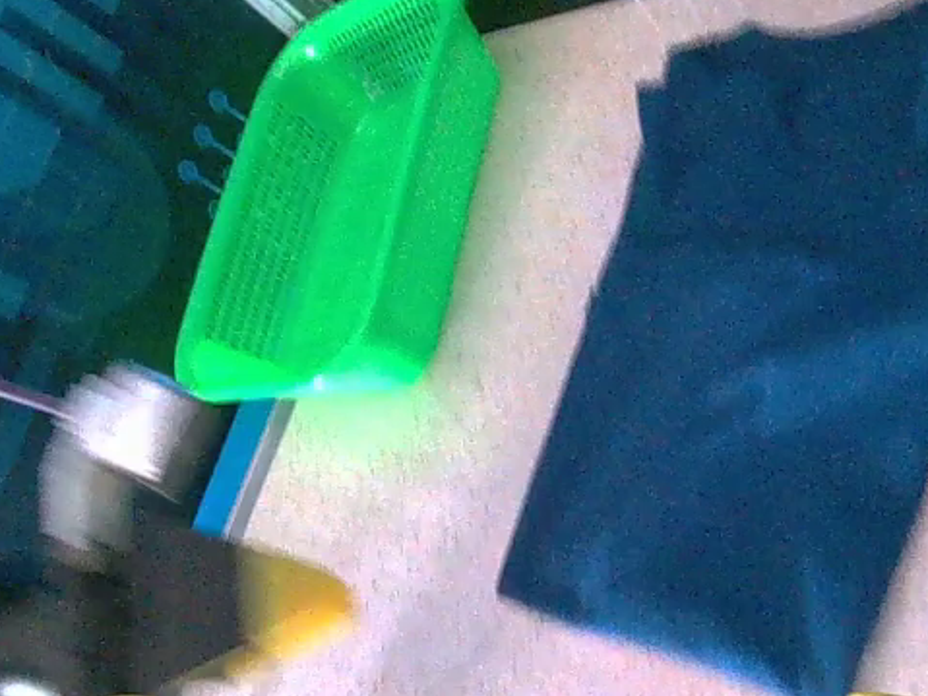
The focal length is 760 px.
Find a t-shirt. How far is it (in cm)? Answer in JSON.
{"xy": [795, 369], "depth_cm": 39.0}
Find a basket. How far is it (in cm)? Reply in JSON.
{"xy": [349, 212], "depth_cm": 73.2}
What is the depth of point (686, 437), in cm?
42.4
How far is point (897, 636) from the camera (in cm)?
33.5
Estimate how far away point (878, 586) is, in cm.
34.0
